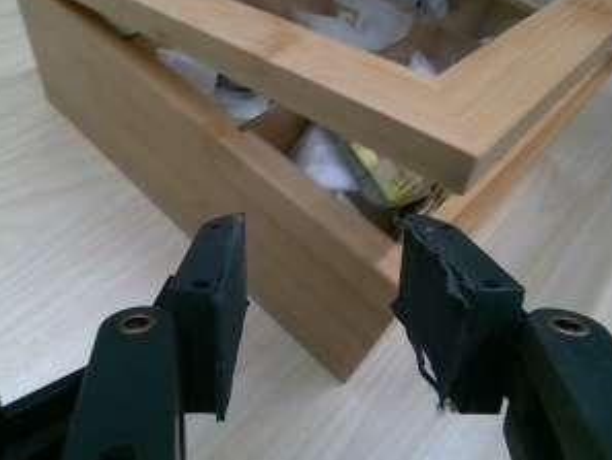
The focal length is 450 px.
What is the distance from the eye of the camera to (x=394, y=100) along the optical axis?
112mm

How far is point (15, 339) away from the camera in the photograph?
0.558 feet

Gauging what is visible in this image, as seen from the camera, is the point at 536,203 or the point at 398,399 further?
the point at 536,203

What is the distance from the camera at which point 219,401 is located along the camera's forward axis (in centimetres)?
7.6

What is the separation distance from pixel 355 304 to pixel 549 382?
0.088 m

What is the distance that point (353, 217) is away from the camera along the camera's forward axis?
0.141 metres

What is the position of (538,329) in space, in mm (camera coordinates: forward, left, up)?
(69, -35, -15)

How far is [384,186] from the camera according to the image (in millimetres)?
169

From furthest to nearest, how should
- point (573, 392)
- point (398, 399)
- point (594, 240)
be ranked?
point (594, 240)
point (398, 399)
point (573, 392)

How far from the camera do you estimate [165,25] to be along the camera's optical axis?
142mm

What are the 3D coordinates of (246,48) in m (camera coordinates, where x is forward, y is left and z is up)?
(0.126, 0.017, 0.051)

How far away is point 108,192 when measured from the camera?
221 mm

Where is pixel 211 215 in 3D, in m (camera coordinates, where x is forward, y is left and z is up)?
(0.186, 0.040, 0.006)

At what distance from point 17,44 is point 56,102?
0.077 metres

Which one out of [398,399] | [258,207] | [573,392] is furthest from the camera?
[398,399]

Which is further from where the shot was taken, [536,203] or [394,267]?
[536,203]

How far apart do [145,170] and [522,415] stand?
0.185m

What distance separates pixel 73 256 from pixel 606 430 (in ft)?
0.659

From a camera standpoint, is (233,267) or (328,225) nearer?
(233,267)

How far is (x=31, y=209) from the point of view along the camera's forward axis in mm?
207

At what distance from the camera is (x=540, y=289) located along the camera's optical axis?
0.236m

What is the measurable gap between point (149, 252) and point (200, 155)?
0.064 metres

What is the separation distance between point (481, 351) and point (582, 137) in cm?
32.1
